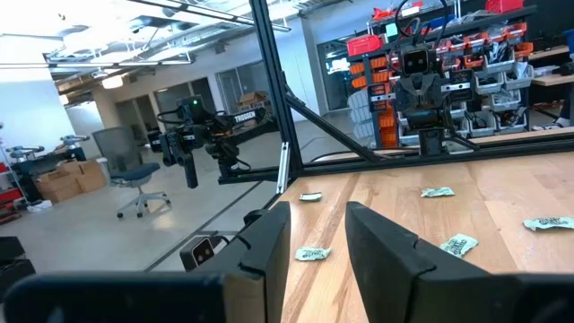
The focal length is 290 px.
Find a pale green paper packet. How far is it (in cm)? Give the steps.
Location: (308, 252)
Edge pixels: (296, 253), (328, 253)
Size in pixels = 328 - 296 = 32 px
Physical size ≈ 5.1 cm
Distance = focal length * physical size / size in pixels = 290 * 5.1 / 32 = 46.2 cm
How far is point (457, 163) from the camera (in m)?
0.650
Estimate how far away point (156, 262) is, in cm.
217.9
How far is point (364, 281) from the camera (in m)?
0.086
